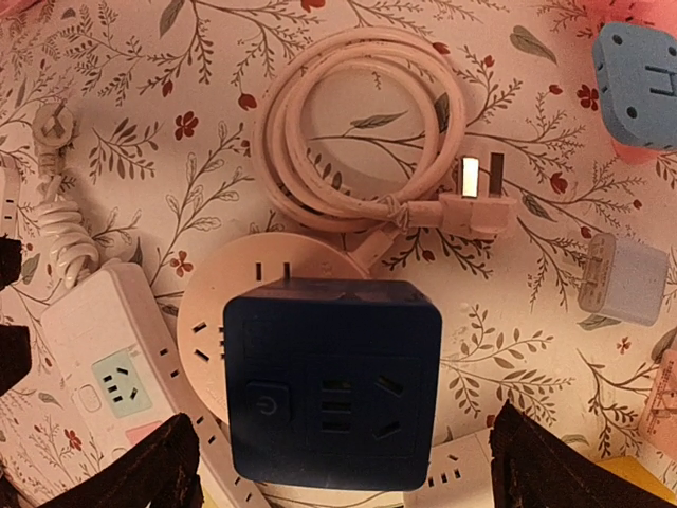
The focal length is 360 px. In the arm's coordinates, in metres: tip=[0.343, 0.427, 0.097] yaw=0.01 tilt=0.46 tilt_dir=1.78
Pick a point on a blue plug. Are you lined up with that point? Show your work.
Blue plug: pixel (628, 68)
Spot straight below the gripper: (345, 436)
Offset right in the picture: about 0.138 m
Offset up in the picture: about 0.139 m
Picture right, in the arm's axes = (cos(yaw), sin(yaw)) = (cos(0.01), sin(0.01)) = (1.000, 0.010)
Picture up, in the arm's axes = (-sin(yaw), cos(yaw)) = (-0.010, 1.000)
Move = offset right * picture right + offset up * picture up = 0.138 * (1.000, 0.010) + 0.139 * (-0.010, 1.000) = (0.137, 0.140) m
Goal = tip + move = (0.343, 0.427) + (0.137, 0.140) = (0.480, 0.567) m
Length of the move = sqrt(0.137^2 + 0.140^2) = 0.196 m
Lined up (within 0.02 m)? 0.196 >= 0.02, so no
